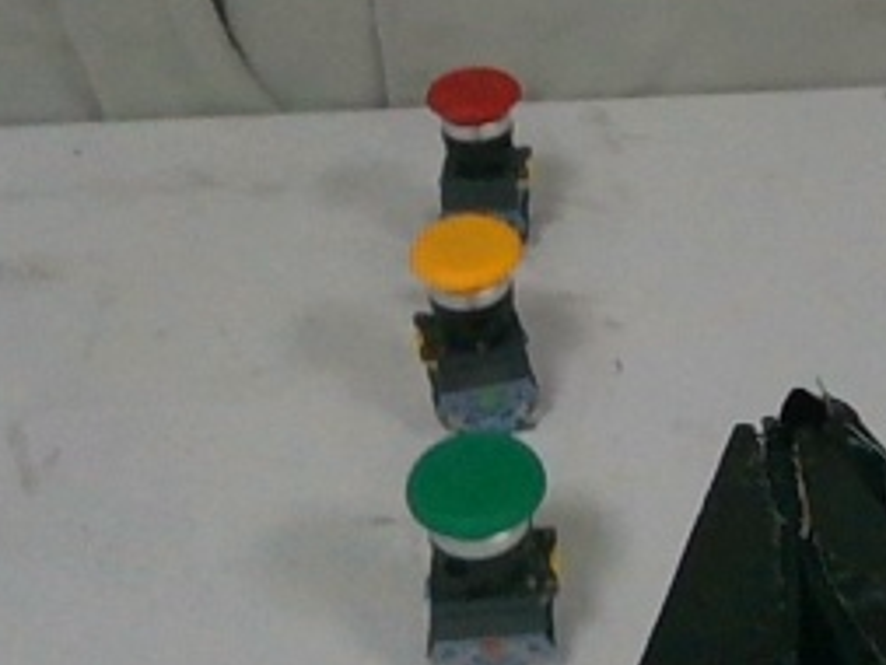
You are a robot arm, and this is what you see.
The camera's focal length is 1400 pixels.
The depth at the red-capped button @ (478, 96) is 22 inches.
Of the two, the yellow button @ (471, 253) and the green button @ (478, 488), the one nearest the camera is the green button.
